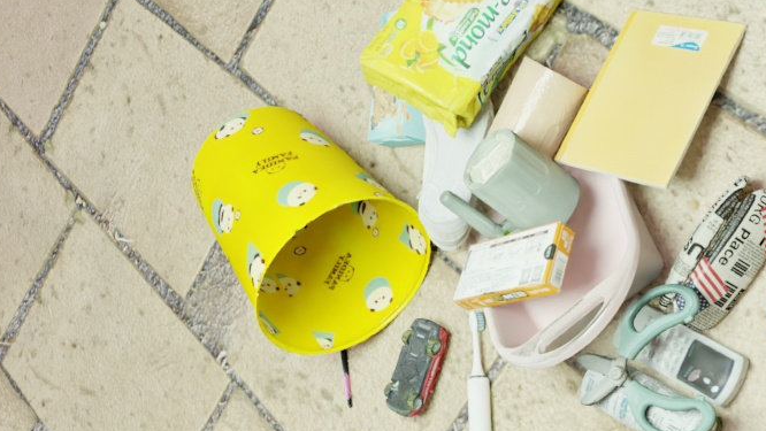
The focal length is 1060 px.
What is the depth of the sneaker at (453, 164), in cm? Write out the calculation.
Opposite edges: (491, 102), (443, 250)
Actual size across the line of sight ≈ 18.9 cm
Size in pixels = sqrt((491 - 443)^2 + (250 - 102)^2) = 156 px
Distance from the camera = focal length * actual size / size in pixels = 1060 * 18.9 / 156 = 128.4 cm
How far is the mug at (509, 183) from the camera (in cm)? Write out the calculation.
Opposite edges: (473, 152), (568, 221)
Actual size across the line of sight ≈ 12.9 cm
Size in pixels = sqrt((568 - 473)^2 + (221 - 152)^2) = 117 px
Distance from the camera = focal length * actual size / size in pixels = 1060 * 12.9 / 117 = 116.9 cm
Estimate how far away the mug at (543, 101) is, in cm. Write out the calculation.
Opposite edges: (529, 58), (491, 135)
Actual size across the line of sight ≈ 10.0 cm
Size in pixels = sqrt((529 - 491)^2 + (135 - 58)^2) = 86 px
Distance from the camera = focal length * actual size / size in pixels = 1060 * 10.0 / 86 = 123.3 cm
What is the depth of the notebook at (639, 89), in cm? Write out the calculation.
Opposite edges: (690, 16), (610, 175)
Actual size across the line of sight ≈ 19.3 cm
Size in pixels = sqrt((690 - 610)^2 + (175 - 16)^2) = 178 px
Distance from the camera = focal length * actual size / size in pixels = 1060 * 19.3 / 178 = 114.9 cm
